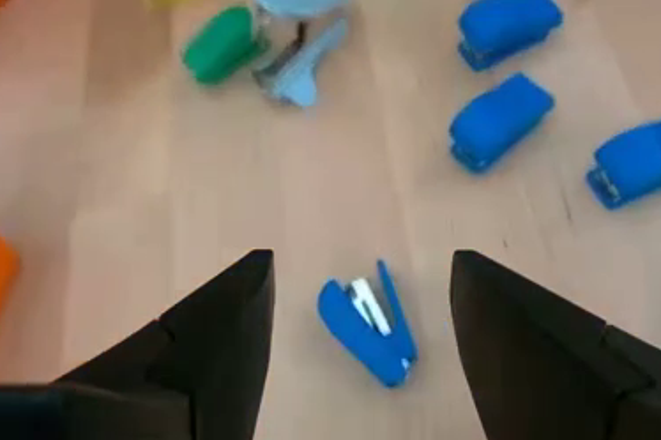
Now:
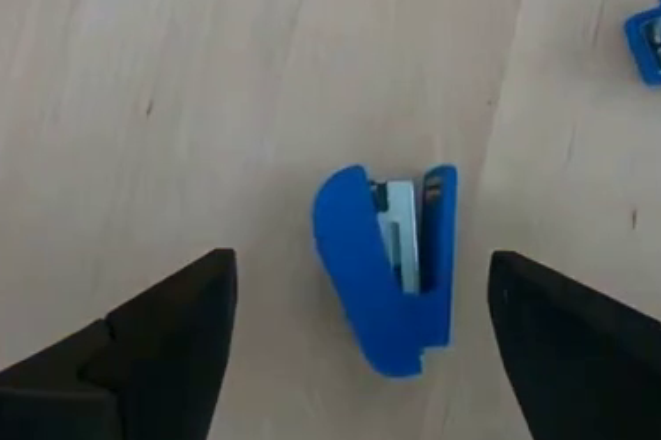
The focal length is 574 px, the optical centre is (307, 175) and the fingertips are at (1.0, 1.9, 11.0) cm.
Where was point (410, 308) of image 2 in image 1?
[389, 343]
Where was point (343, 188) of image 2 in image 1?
[327, 290]
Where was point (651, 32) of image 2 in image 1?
[459, 151]
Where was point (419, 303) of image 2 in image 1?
[393, 339]
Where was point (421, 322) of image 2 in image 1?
[397, 349]
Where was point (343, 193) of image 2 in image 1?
[328, 293]
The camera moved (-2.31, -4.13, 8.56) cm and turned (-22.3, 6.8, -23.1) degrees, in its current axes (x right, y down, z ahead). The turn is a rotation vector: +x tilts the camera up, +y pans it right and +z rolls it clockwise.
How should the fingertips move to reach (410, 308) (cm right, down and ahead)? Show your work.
Match in image 1: (389, 343)
Lens distortion: small
With the camera's turn undone = (389, 343) rotated by (22.3, -6.8, 23.1) degrees = (294, 124)
Disparity in y = 124 − 308 = -184 px
Pixels from centre = 124 − 175 = -51 px
Depth = (focal length × move down − pixels from centre × move ahead) / disparity = (574 × (-4.13) − (-51) × 8.56) / (-184) = (-2370.62 − (-436.56)) / (-184) = -1934.06 / (-184) = 10.5 cm
Right of the camera = (x − centre x) × depth / focal length = (410 − 307) × 10.5 / 574 = 1.9 cm
Down from the camera = (y − centre y) × depth / focal length = (308 − 175) × 10.5 / 574 = 2.4 cm
From the fingertips = (right, down, depth) − fingertips = (1.9, 2.4, 10.5) − (1.0, 1.9, 11.0) = (0.9, 0.5, -0.5) cm
Between the fingers? yes
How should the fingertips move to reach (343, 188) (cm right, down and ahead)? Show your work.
Match in image 1: (327, 290)
Lens distortion: small
With the camera's turn undone = (327, 290) rotated by (22.3, -6.8, 23.1) degrees = (258, 54)
Disparity in y = 54 − 188 = -134 px
Pixels from centre = 54 − 175 = -121 px
Depth = (focal length × move down − pixels from centre × move ahead) / disparity = (574 × (-4.13) − (-121) × 8.56) / (-134) = (-2370.62 − (-1035.76)) / (-134) = -1334.86 / (-134) = 10.0 cm
Right of the camera = (x − centre x) × depth / focal length = (343 − 307) × 10.0 / 574 = 0.6 cm
Down from the camera = (y − centre y) × depth / focal length = (188 − 175) × 10.0 / 574 = 0.2 cm
From the fingertips = (right, down, depth) − fingertips = (0.6, 0.2, 10.0) − (1.0, 1.9, 11.0) = (-0.4, -1.7, -1.0) cm
Between the fingers? no
